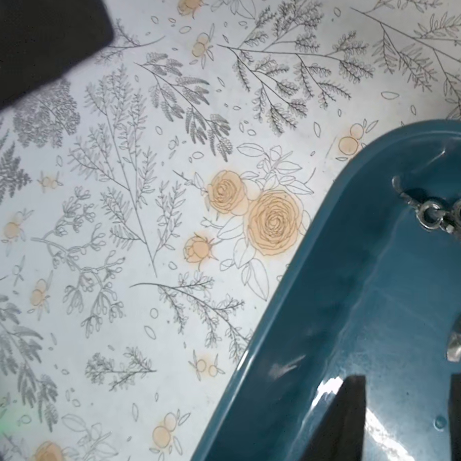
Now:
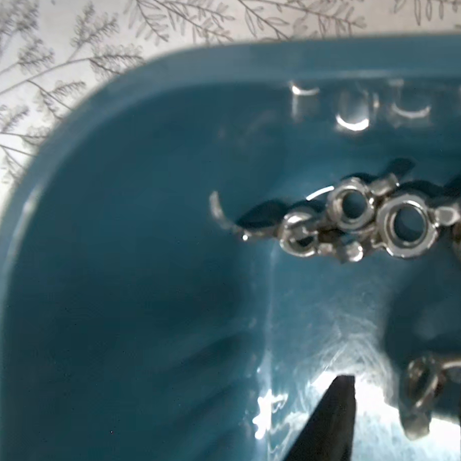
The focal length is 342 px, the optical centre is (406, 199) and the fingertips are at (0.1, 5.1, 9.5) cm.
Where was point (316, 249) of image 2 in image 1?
[440, 227]
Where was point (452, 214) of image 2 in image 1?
out of view
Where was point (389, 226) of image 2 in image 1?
out of view
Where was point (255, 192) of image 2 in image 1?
[415, 181]
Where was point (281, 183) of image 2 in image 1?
[429, 182]
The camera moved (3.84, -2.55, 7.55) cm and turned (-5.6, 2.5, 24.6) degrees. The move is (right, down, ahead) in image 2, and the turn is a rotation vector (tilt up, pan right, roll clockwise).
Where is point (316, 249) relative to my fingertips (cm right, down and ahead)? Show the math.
In image 1: (440, 227)
Lens distortion: small
Without the rotation = (440, 227) rotated by (5.6, -2.5, -24.6) degrees = (427, 181)
Disparity in x = 427 - 316 = 111 px
Pixels from centre = 427 - 406 = 21 px
Depth = (focal length × move right - pixels from centre × move ahead) / disparity = (342 × 3.84 - 21 × 7.55) / 111 = (1313.28 - 158.55) / 111 = 1154.73 / 111 = 10.4 cm
Right of the camera = (x - centre x) × depth / focal length = (316 - 406) × 10.4 / 342 = -2.7 cm
Down from the camera = (y - centre y) × depth / focal length = (249 - 199) × 10.4 / 342 = 1.5 cm
From the fingertips = (right, down, depth) - fingertips = (-2.7, 1.5, 10.4) - (0.1, 5.1, 9.5) = (-2.8, -3.6, 0.9) cm
Between the fingers? no
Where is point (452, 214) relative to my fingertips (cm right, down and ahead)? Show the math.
In image 1: out of view, so can't triangulate
Estimated depth ≈ 9.1 cm
Right of the camera = (x - centre x) × depth / focal length = (452 - 406) × 9.1 / 342 = 1.2 cm
Down from the camera = (y - centre y) × depth / focal length = (214 - 199) × 9.1 / 342 = 0.4 cm
From the fingertips = (right, down, depth) - fingertips = (1.2, 0.4, 9.1) - (0.1, 5.1, 9.5) = (1.1, -4.7, -0.4) cm
Between the fingers? no
